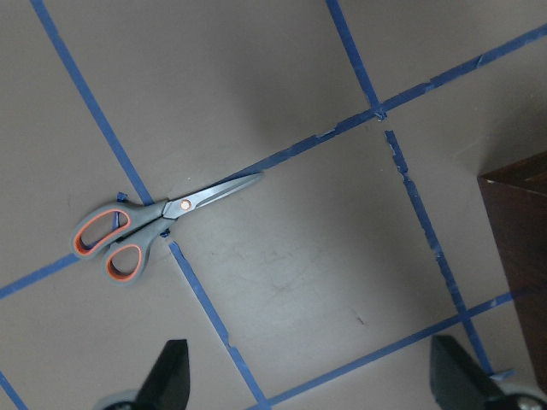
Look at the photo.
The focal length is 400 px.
How far away from the viewer does pixel [439, 315] sit? Round it.
Answer:
41 centimeters.
Quick check: how far is pixel [297, 95] from pixel [49, 386]? Round it.
Answer:
39 centimeters.
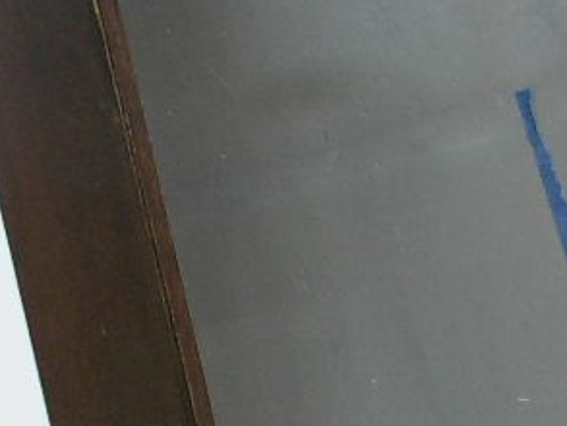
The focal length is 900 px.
How far away from the viewer does pixel [2, 182] sit? Round it.
Answer:
21 centimeters.
Quick check: how far is pixel [78, 59] from pixel [537, 239]? Round it.
Answer:
14 centimeters.
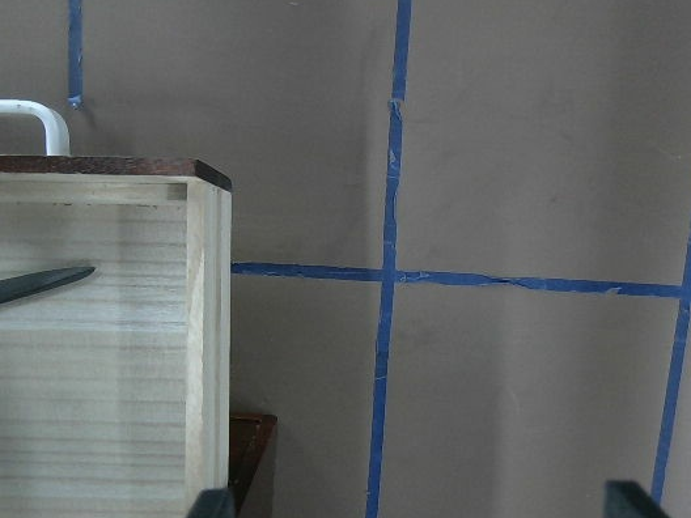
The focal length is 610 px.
How far away from the viewer does pixel [59, 288] sit? Round it.
Answer:
38 centimeters.
Quick check: how far is pixel [56, 420] from pixel [368, 416]? Round it.
Answer:
23 centimeters.
